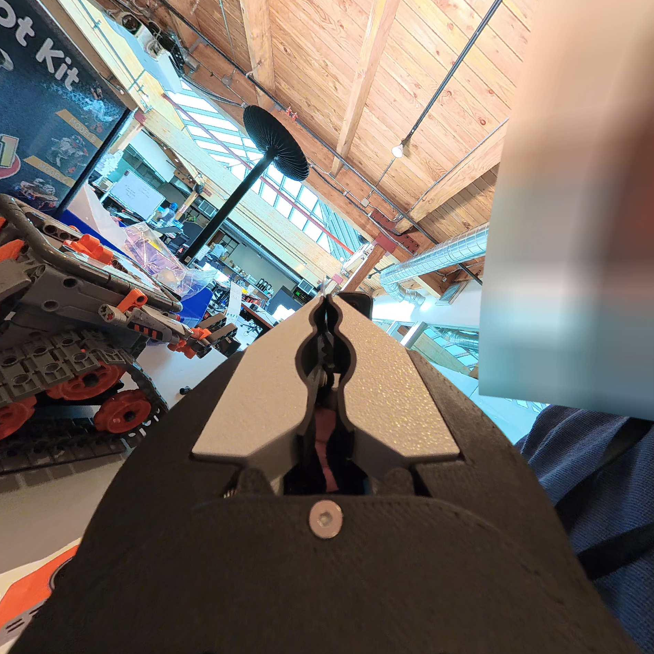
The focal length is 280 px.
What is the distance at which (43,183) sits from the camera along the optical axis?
0.825ft

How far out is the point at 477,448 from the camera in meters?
0.06

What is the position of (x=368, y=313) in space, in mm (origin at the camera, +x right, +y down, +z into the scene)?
(45, -14, 297)

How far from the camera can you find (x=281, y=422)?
7.1cm

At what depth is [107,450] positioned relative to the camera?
0.20 meters

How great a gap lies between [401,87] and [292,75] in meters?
1.55

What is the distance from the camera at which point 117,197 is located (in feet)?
16.43

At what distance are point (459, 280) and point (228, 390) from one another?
15.387ft

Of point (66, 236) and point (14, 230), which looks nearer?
point (14, 230)

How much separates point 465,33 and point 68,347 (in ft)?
9.32

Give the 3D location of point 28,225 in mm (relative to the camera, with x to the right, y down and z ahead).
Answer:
(-163, -55, 152)

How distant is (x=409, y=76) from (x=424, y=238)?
2168 mm

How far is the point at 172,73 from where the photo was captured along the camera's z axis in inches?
135.81

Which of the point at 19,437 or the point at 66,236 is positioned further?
the point at 66,236

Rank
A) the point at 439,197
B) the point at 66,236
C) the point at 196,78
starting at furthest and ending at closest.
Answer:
the point at 196,78, the point at 439,197, the point at 66,236

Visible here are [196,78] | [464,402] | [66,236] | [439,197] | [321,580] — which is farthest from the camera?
[196,78]

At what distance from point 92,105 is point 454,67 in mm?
2744

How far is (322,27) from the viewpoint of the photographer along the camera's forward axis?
2515 mm

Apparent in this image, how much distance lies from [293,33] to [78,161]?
374.2 centimetres

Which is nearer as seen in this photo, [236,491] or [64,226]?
[236,491]

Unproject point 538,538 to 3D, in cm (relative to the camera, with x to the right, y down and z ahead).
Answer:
(3.8, 3.8, 5.0)

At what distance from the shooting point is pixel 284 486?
0.22 meters

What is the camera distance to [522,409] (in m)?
2.92
